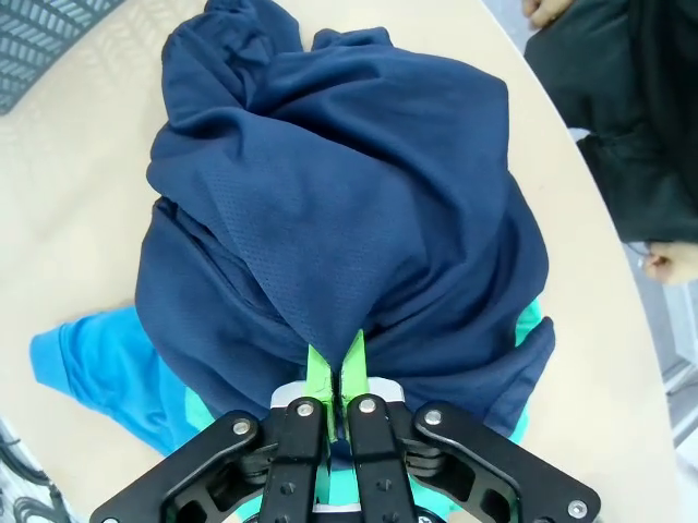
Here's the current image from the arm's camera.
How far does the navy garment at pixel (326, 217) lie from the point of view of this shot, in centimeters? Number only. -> 13.8
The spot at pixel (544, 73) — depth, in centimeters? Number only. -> 43.2
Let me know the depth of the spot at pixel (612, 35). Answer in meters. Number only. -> 0.300
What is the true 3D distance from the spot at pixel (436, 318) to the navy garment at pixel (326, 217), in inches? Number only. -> 2.5
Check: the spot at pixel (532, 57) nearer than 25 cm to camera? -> No
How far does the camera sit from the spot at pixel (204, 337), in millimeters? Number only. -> 144
